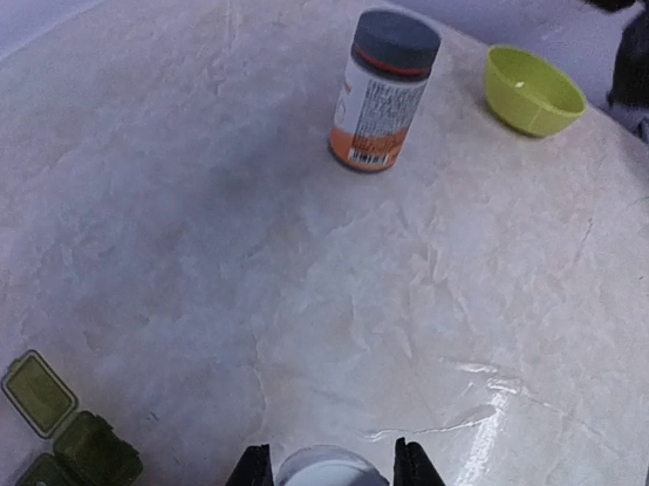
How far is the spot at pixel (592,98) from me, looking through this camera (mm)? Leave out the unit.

513

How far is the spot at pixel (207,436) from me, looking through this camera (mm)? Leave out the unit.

183

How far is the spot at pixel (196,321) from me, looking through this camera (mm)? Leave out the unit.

217

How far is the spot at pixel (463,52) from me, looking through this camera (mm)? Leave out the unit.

448

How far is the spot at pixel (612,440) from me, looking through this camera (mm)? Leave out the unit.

205

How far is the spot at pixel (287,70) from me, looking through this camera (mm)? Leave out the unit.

362

